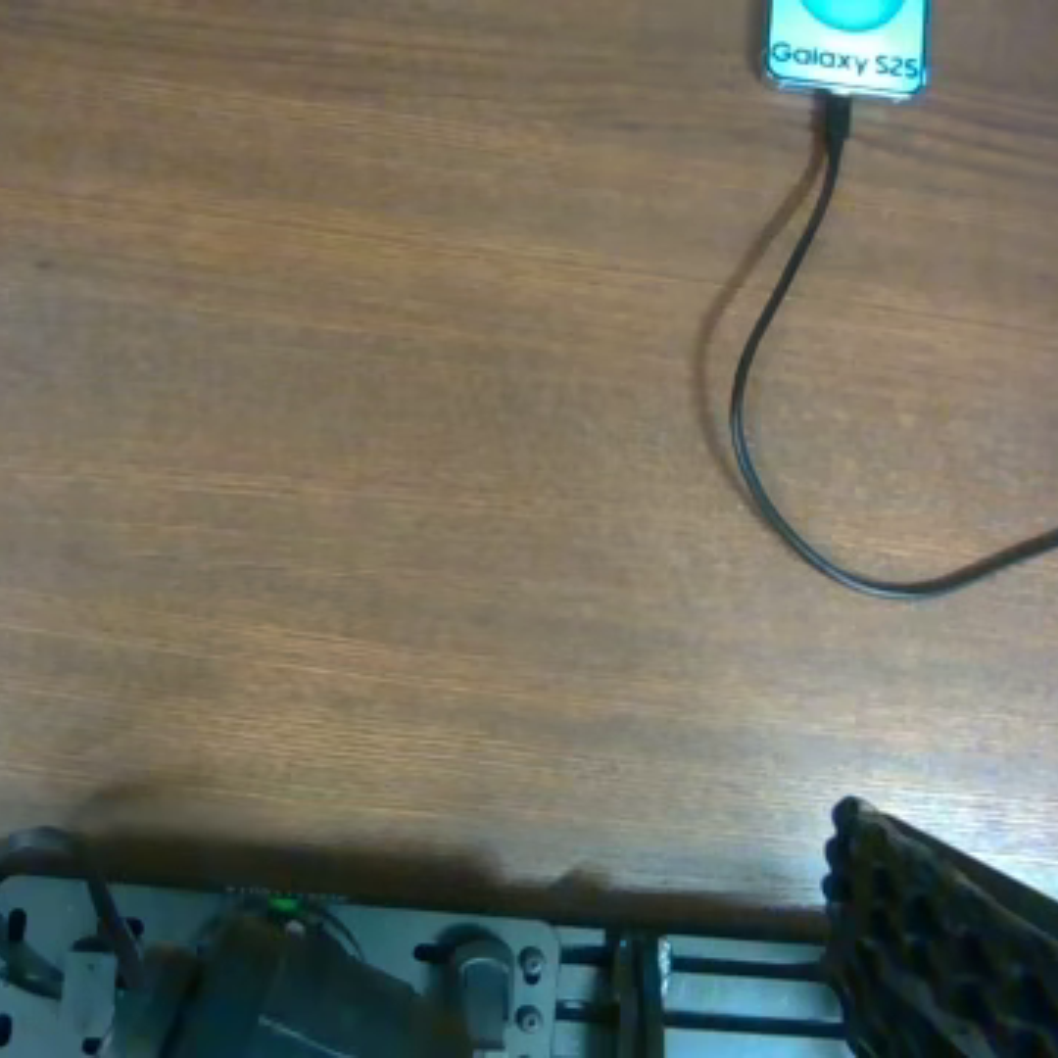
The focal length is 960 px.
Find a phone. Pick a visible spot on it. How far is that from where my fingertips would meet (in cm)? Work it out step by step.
Where the fingertips would meet: at (378, 868), depth: about 9.5 cm
Phone: at (844, 45), depth: about 40.1 cm
Forward = object depth - fingertip depth = 40.1 - 9.5 = 30.6 cm
Right of the fingertips: about 19.5 cm
Down from the fingertips: about -24.0 cm
Straight-line distance = sqrt(forward^2 + right^2 + down^2) = sqrt(30.6^2 + 19.5^2 + (-24.0)^2) = 43.5 cm
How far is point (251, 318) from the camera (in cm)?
37.9
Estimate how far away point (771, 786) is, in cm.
37.8
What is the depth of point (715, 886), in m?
0.372
